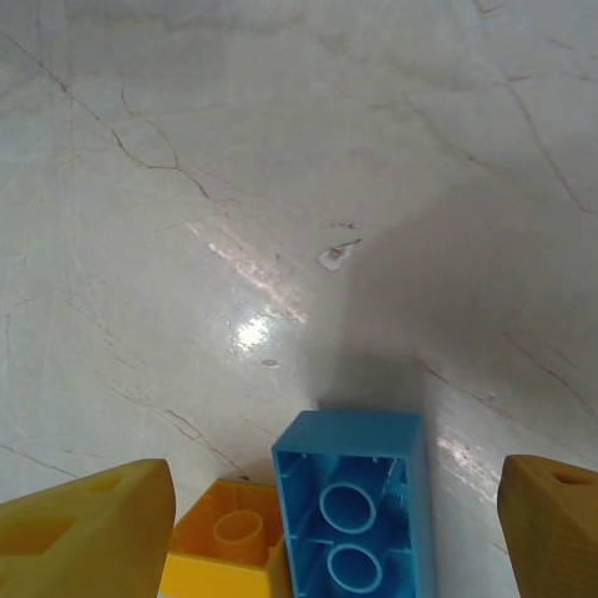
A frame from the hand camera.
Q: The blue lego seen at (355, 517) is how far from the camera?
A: 11.0 cm
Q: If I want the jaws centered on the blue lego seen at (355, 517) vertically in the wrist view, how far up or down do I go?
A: 2.0 cm down
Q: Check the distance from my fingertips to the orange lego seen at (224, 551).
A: 4.7 cm
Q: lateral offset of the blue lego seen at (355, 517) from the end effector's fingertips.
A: 0.5 cm right
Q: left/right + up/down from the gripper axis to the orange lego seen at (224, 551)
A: 2.7 cm left; 3.7 cm down
